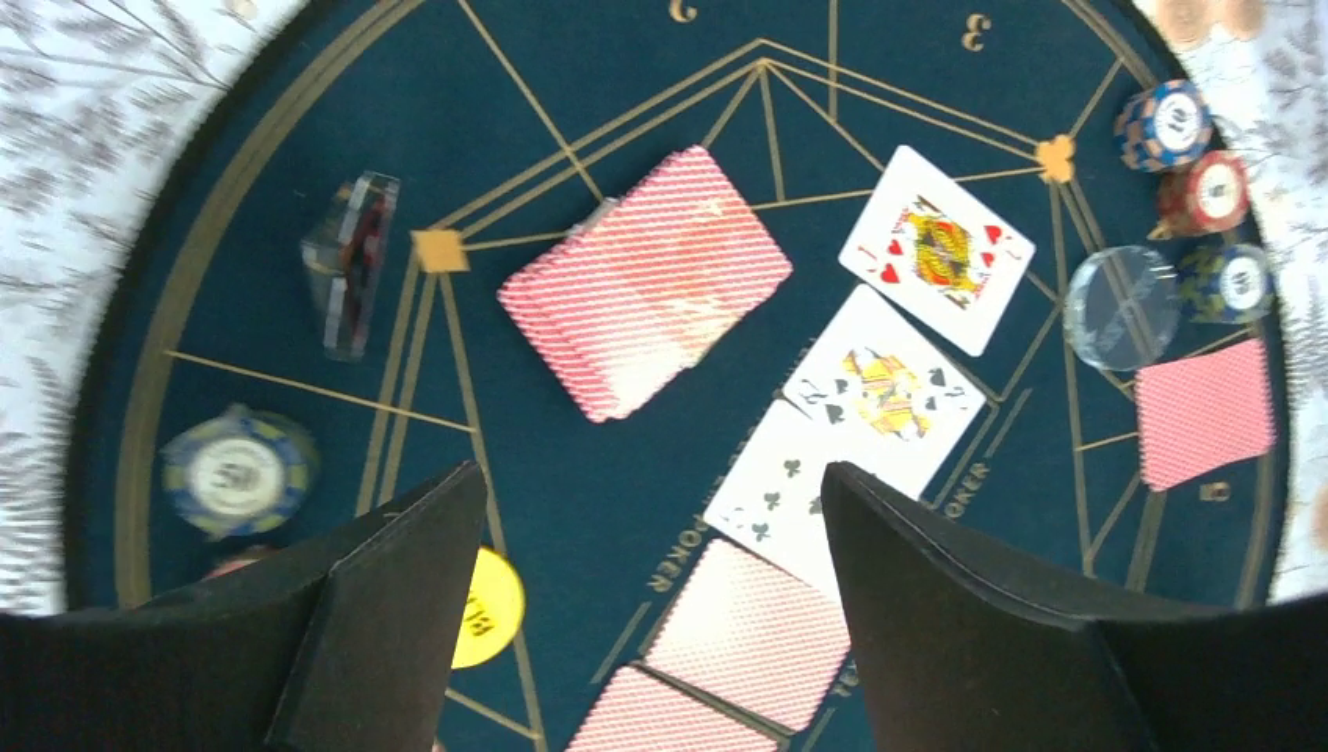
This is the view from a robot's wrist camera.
If the frame were rotated by one half-turn, where would the disc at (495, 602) sit relative to the red-backed card at (749, 643), left or right?
A) right
B) left
A

If I tell someone standing where the camera is to look right of the slanted card at (934, 249) to find the disc, is that correct advice?
A) no
B) yes
A

To remove the slanted card at (934, 249) from the shot by discarding one half, right or left, which half goes?
A) right
B) left
A

